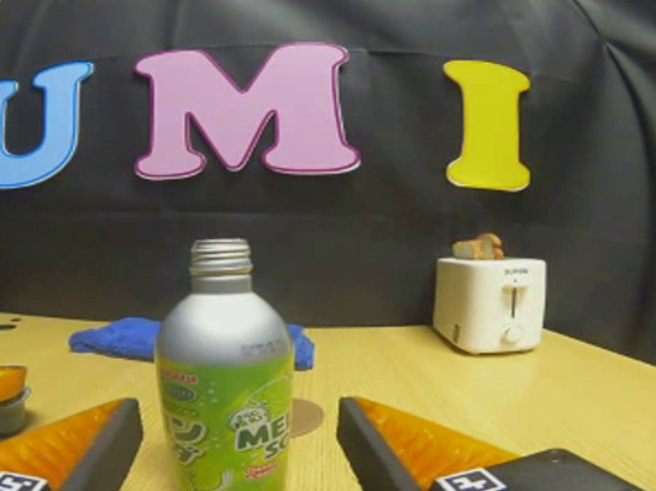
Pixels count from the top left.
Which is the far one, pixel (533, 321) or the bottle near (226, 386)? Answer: Pixel (533, 321)
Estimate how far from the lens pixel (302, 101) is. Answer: 611mm
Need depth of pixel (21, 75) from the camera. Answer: 527mm
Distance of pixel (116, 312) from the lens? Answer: 641mm
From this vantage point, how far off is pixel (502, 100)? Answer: 634mm
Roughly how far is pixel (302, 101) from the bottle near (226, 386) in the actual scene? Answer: 569mm
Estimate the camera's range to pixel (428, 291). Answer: 695mm
